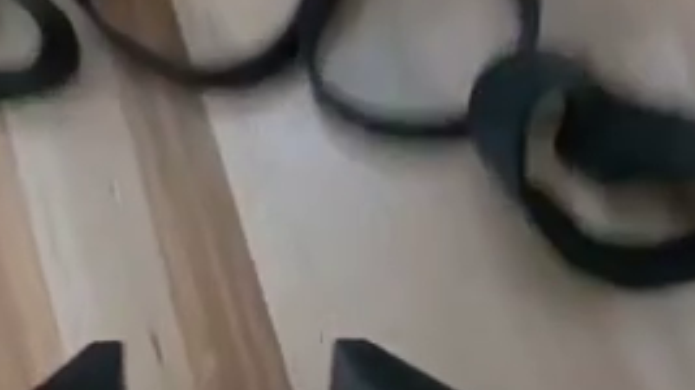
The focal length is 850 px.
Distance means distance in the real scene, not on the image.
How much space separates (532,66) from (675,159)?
0.028 metres

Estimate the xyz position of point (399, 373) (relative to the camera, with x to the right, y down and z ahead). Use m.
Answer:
(0.006, 0.020, 0.099)

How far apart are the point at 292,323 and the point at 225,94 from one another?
0.049 meters

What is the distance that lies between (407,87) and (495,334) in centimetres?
5.0

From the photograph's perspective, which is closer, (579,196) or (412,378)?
(412,378)

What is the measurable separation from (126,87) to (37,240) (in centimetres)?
3.8

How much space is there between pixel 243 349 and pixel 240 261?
18mm

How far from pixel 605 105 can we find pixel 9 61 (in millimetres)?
122

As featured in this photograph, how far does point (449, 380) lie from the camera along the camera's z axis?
161mm

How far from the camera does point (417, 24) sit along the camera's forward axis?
176mm

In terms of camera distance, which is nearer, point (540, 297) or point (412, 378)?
point (412, 378)

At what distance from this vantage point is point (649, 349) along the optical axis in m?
0.160

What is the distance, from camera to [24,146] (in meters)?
0.177

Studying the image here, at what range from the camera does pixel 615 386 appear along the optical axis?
15.9 cm

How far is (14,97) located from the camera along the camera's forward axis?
0.576ft

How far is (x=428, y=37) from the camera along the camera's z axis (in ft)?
0.575

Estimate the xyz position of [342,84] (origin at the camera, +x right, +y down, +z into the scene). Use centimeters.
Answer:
(-0.2, -2.2, 17.5)

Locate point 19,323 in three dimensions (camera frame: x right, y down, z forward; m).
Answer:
(-0.069, 0.027, 0.168)

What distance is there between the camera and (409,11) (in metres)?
0.177

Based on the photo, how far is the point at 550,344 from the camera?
0.162 m
